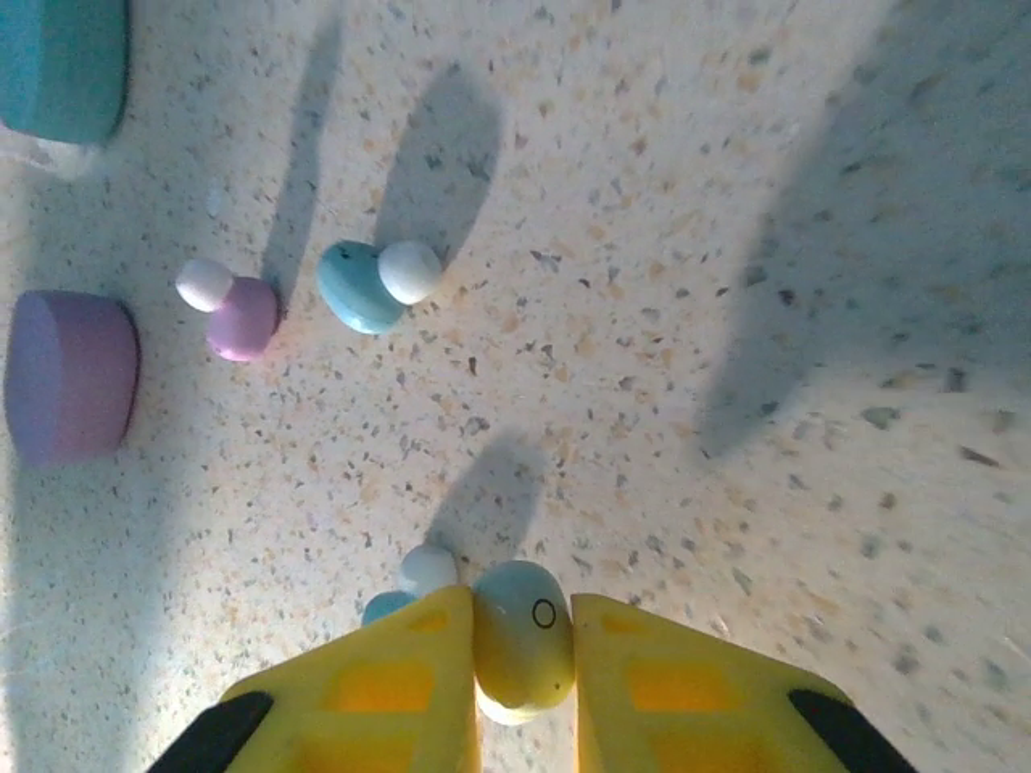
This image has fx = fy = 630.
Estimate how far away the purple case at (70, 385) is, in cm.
19.9
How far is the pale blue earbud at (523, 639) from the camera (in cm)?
8.3
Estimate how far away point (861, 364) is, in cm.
8.7
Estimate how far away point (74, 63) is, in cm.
18.0
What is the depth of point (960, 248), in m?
0.080
